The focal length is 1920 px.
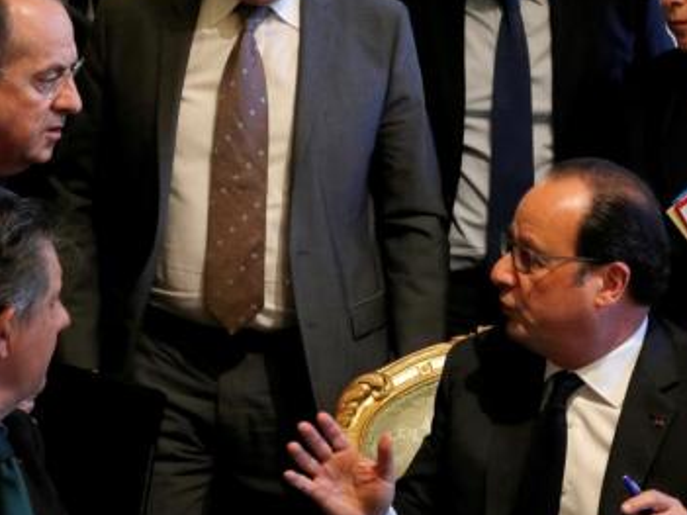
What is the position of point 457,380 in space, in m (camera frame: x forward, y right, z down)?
(2.61, 0.15, 0.17)

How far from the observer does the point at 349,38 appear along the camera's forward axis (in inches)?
121

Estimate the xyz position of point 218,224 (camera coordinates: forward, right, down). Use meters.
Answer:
(3.00, -0.19, -0.05)

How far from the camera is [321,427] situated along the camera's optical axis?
7.69 feet

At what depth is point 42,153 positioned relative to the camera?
2.71 m

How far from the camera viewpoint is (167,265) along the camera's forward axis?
304cm

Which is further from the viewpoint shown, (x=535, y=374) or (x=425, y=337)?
(x=425, y=337)

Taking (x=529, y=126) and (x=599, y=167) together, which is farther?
(x=529, y=126)

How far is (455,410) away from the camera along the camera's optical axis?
8.48 feet

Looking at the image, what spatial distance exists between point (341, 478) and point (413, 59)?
977mm

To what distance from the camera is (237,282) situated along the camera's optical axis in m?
2.99

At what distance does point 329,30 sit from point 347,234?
324mm

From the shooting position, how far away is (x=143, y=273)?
3005 millimetres

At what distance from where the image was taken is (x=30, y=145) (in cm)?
268

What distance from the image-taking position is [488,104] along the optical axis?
11.0ft

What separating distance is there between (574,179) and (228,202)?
68 cm

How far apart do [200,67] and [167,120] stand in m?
0.11

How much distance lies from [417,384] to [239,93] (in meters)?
0.59

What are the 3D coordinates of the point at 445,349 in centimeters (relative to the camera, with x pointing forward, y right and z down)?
(275, 15, 13)

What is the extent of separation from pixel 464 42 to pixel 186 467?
35.7 inches
